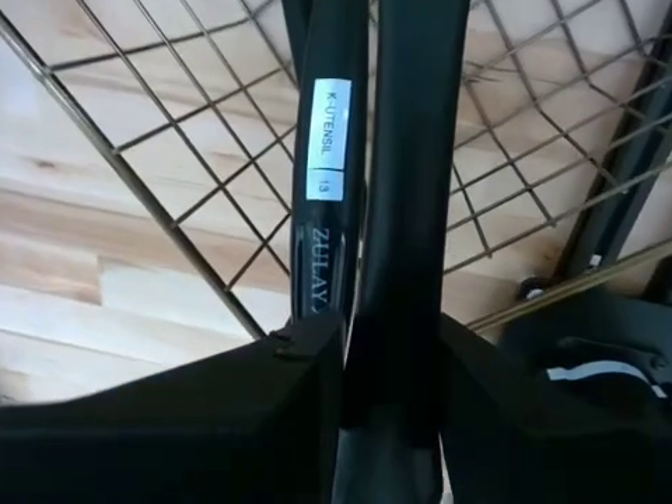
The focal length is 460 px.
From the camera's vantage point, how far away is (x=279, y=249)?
11.59 inches

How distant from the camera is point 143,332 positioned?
0.342m

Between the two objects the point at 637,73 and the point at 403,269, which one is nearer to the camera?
the point at 403,269

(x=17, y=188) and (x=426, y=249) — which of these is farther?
(x=17, y=188)

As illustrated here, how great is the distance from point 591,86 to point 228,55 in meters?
0.188

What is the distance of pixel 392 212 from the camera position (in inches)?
3.58

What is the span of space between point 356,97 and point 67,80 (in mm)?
206

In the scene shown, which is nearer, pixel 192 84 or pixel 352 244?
pixel 352 244

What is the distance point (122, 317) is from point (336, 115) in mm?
266

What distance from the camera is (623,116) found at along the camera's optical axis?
228 millimetres

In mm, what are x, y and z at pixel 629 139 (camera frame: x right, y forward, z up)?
(148, 225, 57)

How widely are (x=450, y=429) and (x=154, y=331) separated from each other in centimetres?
30.2

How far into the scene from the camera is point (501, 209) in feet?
0.855

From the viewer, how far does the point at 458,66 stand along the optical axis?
92 mm

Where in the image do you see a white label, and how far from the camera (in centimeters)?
(324, 154), 14.5 centimeters

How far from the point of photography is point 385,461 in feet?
0.298

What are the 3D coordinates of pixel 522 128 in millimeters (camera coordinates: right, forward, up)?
(99, 239, 66)

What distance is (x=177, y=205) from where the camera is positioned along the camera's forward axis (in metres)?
0.290
